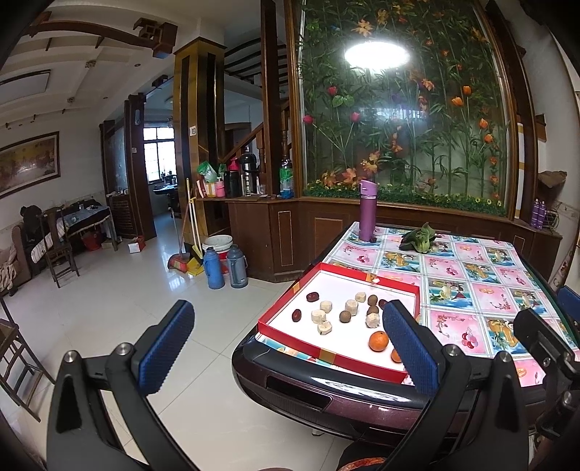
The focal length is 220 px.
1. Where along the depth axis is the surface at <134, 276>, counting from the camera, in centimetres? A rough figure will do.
Estimated at 200 cm.
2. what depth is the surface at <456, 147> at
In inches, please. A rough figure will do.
The surface at <456, 147> sits about 46 in away.
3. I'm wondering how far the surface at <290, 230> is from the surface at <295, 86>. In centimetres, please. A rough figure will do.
About 118 cm apart.
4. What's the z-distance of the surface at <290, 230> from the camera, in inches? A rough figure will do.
Maybe 71 in.
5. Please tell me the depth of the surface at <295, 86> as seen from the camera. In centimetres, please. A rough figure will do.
Its depth is about 144 cm.
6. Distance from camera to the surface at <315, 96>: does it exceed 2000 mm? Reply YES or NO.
NO.
